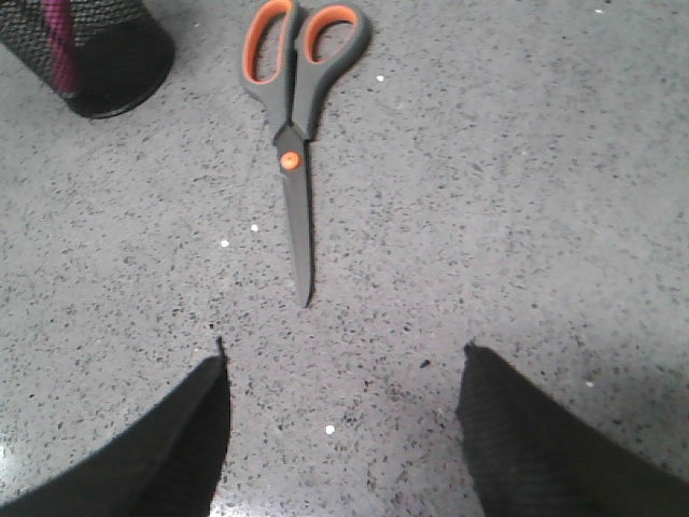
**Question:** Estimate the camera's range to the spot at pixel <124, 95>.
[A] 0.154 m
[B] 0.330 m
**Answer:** B

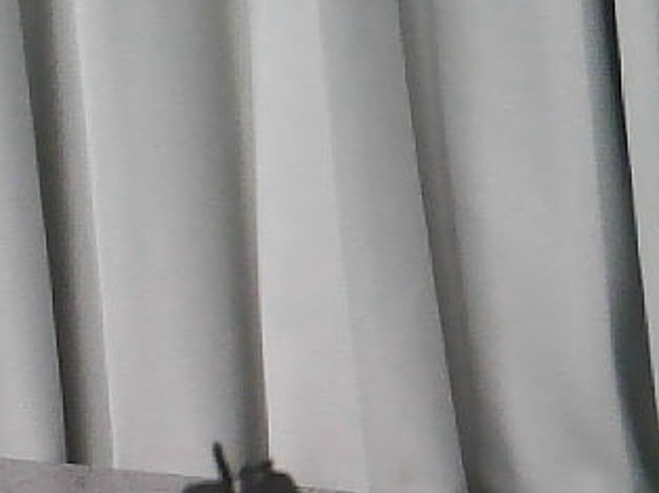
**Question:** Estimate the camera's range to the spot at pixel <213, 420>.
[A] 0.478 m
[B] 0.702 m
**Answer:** B

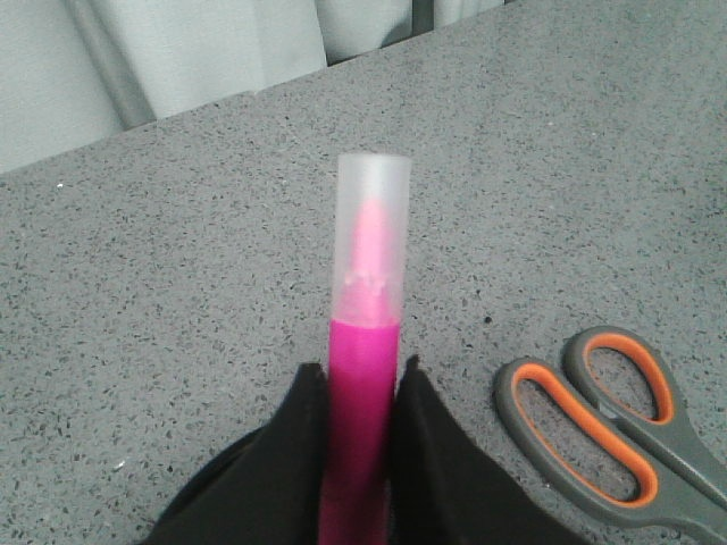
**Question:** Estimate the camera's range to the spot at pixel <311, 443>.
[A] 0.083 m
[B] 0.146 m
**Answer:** A

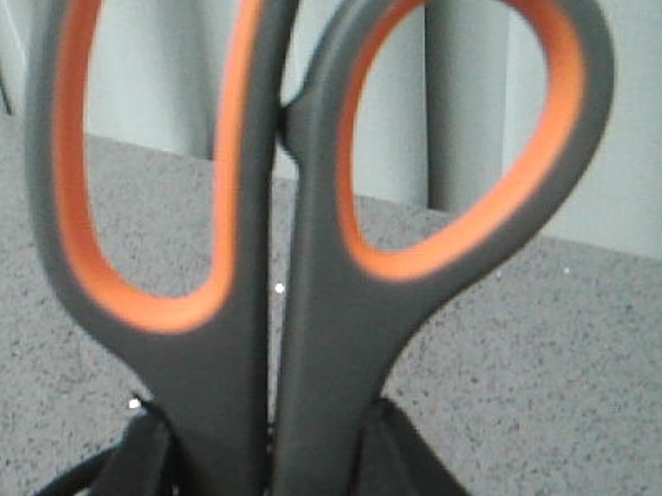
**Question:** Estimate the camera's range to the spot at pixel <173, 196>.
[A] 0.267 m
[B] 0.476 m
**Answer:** B

